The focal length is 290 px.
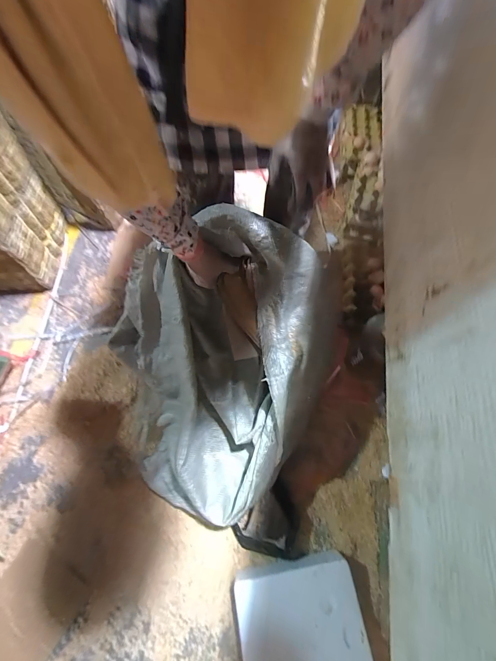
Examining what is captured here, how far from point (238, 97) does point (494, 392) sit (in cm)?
20.4

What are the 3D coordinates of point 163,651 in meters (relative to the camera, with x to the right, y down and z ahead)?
(-0.178, 0.680, 0.623)

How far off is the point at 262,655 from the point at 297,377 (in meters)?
0.541

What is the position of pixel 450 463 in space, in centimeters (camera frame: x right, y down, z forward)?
(12.5, 8.2, 18.2)

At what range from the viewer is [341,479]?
29.17 inches

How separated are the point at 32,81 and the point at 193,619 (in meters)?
0.904

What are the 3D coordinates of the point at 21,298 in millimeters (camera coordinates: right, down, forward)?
(-720, -102, 935)

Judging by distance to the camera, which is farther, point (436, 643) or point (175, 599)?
point (175, 599)

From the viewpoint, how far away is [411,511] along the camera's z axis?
0.212 m

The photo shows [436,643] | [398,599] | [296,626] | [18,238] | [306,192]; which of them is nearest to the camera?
[436,643]

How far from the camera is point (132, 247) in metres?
1.032

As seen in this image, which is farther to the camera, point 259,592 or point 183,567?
point 183,567

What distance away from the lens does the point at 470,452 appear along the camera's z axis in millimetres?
167

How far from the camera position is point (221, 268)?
1.803 feet

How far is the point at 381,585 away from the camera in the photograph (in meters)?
0.635

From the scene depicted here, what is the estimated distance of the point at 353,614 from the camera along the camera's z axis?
582 millimetres

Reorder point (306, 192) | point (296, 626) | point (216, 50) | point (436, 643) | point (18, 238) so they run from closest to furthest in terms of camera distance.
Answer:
point (216, 50) → point (436, 643) → point (306, 192) → point (296, 626) → point (18, 238)

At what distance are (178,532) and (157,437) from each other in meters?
0.223

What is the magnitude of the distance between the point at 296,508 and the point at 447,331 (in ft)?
2.135

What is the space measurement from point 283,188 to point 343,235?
514mm

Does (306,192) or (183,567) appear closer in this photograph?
(306,192)

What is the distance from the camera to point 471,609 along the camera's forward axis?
5.95 inches

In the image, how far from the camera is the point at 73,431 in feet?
2.542
